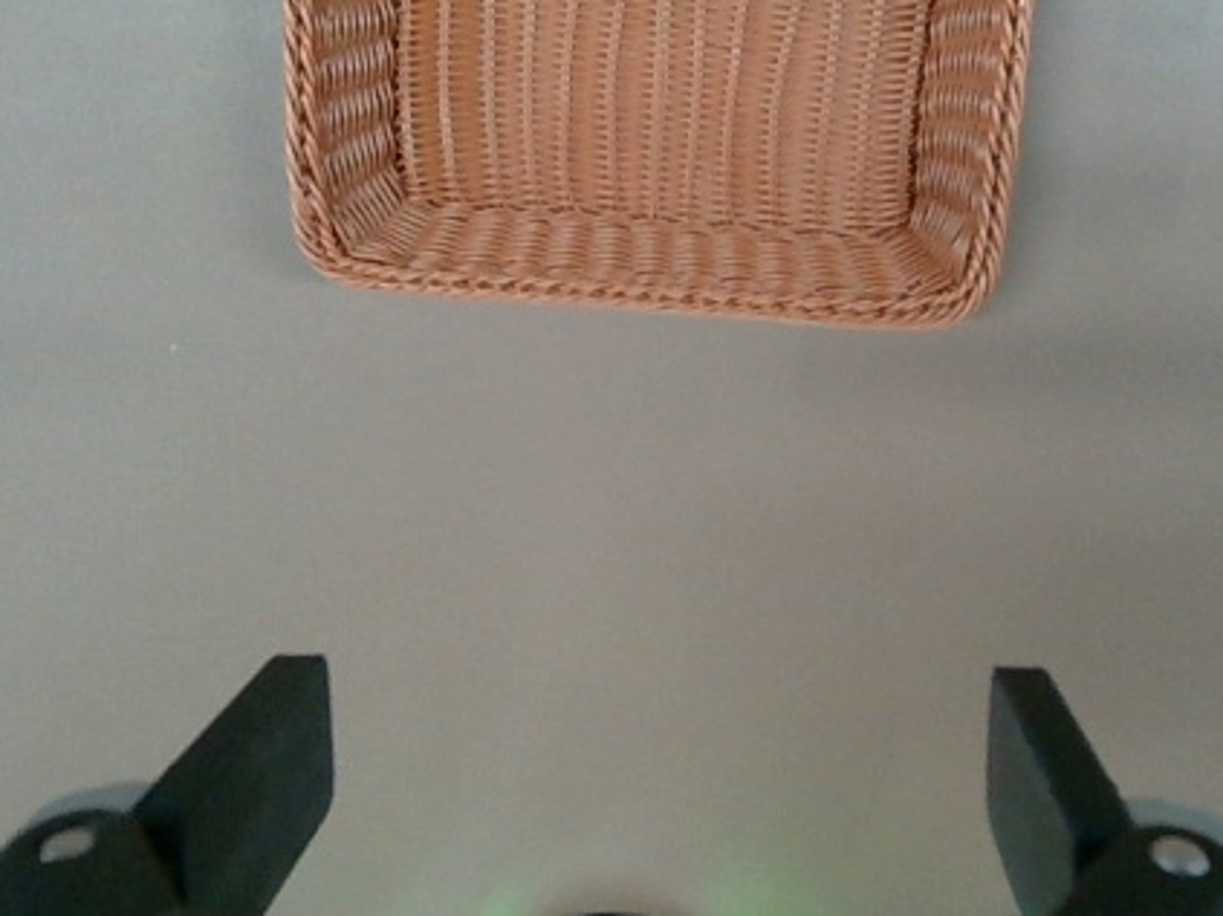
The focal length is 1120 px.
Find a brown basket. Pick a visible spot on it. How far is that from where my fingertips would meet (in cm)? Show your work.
Where the fingertips would meet: at (661, 727), depth ≈ 16.4 cm
Brown basket: at (649, 39), depth ≈ 57.5 cm
Ahead = object depth - fingertip depth = 57.5 - 16.4 = 41.1 cm
Right of the fingertips ≈ -3.2 cm
Down from the fingertips ≈ -19.8 cm
Distance = √(ahead² + right² + down²) = √(41.1² + (-3.2)² + (-19.8)²) = 45.7 cm
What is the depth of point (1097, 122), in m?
0.593
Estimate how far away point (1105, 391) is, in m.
0.628
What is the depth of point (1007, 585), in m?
0.655
